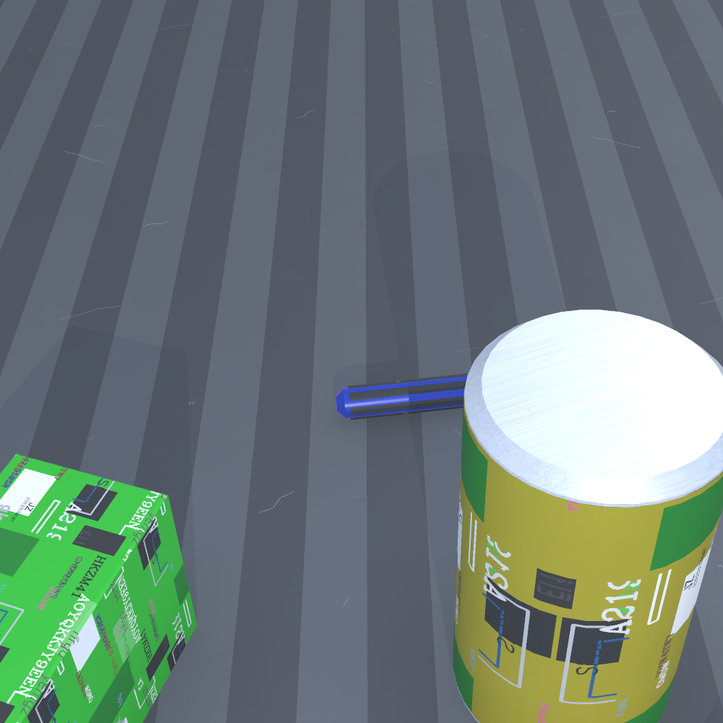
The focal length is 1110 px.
Question: depth from camera for the spot at <463, 447>
[A] 0.147m
[B] 0.276m
Answer: [B] 0.276m

Question: From where this photo was taken, how far away is the spot at <35, 224>?
[A] 1.158m
[B] 0.537m
[C] 0.249m
[D] 2.496m
Answer: [B] 0.537m

Question: How much distance separates the camera from the spot at <455, 416>?
[A] 0.232m
[B] 0.125m
[C] 0.431m
Answer: [C] 0.431m

Question: Find the distance between the spot at <565, 51> and the camera.
[A] 0.333m
[B] 0.170m
[C] 0.651m
[D] 0.087m
Answer: [C] 0.651m

Question: How far does the spot at <494, 537> lie from the point of view of this shot?
[A] 0.271m
[B] 0.452m
Answer: [A] 0.271m

